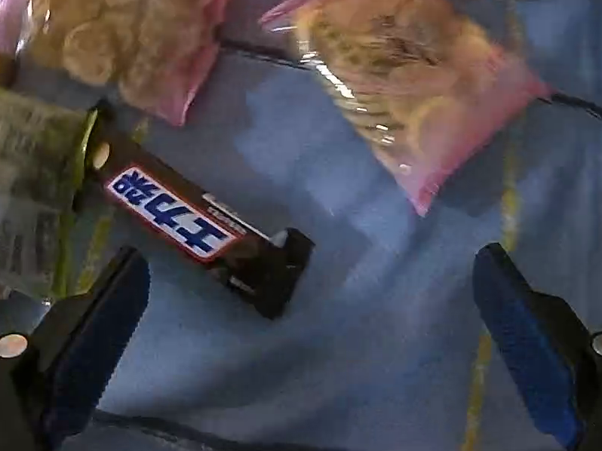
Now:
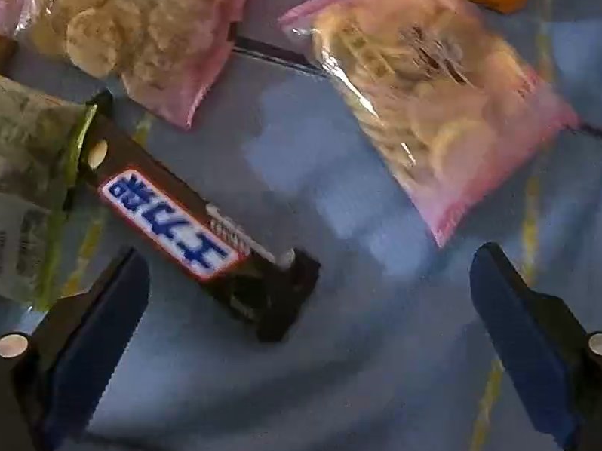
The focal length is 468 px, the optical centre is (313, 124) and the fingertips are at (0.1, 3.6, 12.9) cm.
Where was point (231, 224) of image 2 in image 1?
[227, 210]
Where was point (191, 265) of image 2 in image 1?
[193, 249]
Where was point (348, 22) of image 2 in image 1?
[323, 16]
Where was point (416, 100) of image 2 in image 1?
[391, 84]
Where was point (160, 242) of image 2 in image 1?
[163, 230]
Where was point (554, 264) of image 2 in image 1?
[536, 230]
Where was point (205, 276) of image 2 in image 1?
[207, 258]
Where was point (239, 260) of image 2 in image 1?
[236, 242]
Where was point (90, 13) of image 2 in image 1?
[84, 28]
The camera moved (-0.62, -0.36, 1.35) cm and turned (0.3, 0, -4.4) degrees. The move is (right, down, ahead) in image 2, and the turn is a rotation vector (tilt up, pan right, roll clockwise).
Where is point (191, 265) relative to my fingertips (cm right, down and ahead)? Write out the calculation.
Match in image 1: (193, 249)
Lens distortion: small
With the camera's turn undone = (193, 249) rotated by (-0.3, 0, 4.4) degrees = (183, 242)
Disparity in y = 242 - 265 = -23 px
Pixels from centre = 242 - 124 = 118 px
Depth = (focal length · move down - pixels from centre · move ahead) / disparity = (468 · (-0.36) - 118 · 1.35) / (-23) = (-168.48 - 159.3) / (-23) = -327.78 / (-23) = 14.3 cm
Right of the camera ≈ -3.9 cm
Down from the camera ≈ 4.5 cm
Offset = (right, down, depth) - fingertips = (-3.9, 4.5, 14.3) - (0.1, 3.6, 12.9) = (-4.0, 0.9, 1.4) cm
Between the fingers? maybe
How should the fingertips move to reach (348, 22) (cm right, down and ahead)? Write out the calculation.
Match in image 1: (323, 16)
Lens distortion: small
With the camera's turn undone = (323, 16) rotated by (-0.3, 0, 4.4) degrees = (331, 20)
Disparity in x = 331 - 348 = -17 px
Pixels from centre = 331 - 313 = 18 px
Depth = (focal length · move right - pixels from centre · move ahead) / disparity = (468 · (-0.62) - 18 · 1.35) / (-17) = (-290.16 - 24.3) / (-17) = -314.46 / (-17) = 18.5 cm
Right of the camera = (x - centre x) · depth / focal length = (348 - 313) · 18.5 / 468 = 1.4 cm
Down from the camera = (y - centre y) · depth / focal length = (22 - 124) · 18.5 / 468 = -4.0 cm
Offset = (right, down, depth) - fingertips = (1.4, -4.0, 18.5) - (0.1, 3.6, 12.9) = (1.3, -7.6, 5.6) cm
Between the fingers? no
